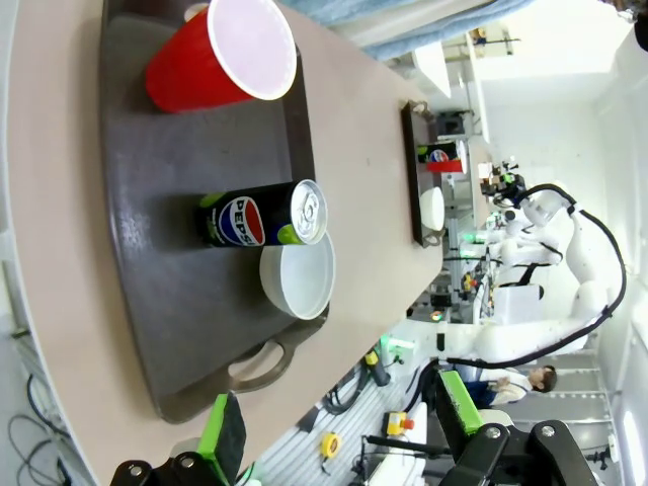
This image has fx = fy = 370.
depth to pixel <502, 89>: 3.827 metres
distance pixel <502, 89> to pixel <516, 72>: 0.368 metres
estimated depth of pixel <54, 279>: 0.226 metres
